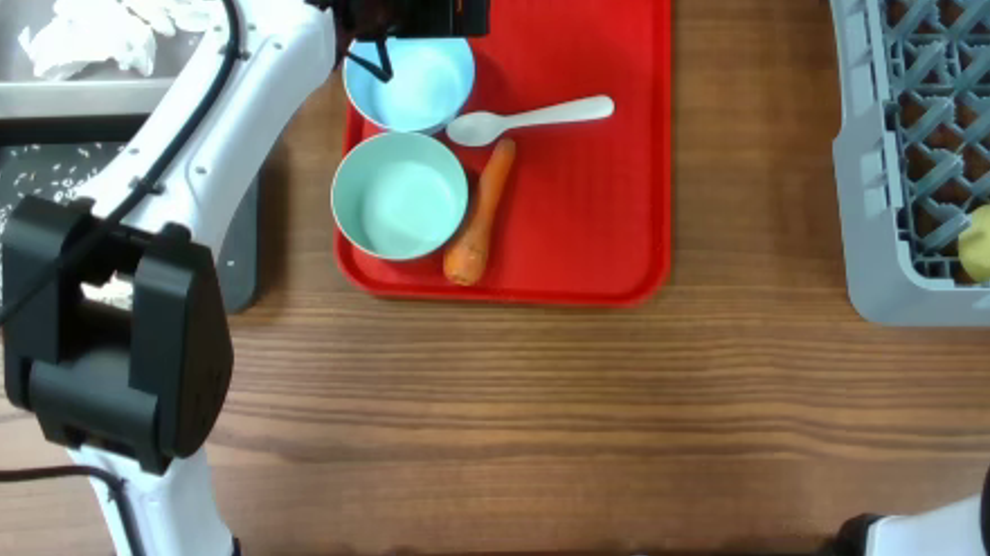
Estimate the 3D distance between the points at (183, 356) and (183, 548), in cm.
20.8
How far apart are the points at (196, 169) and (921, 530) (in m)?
0.474
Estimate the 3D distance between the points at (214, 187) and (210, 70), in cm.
7.2
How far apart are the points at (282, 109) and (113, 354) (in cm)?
15.9
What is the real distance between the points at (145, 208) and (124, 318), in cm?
6.8
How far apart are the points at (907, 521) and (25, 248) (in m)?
0.537
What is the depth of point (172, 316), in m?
0.455
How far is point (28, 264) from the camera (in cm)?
46.0
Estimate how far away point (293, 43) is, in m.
0.552
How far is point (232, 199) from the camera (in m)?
0.524
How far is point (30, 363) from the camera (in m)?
0.490
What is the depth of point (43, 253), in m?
0.456
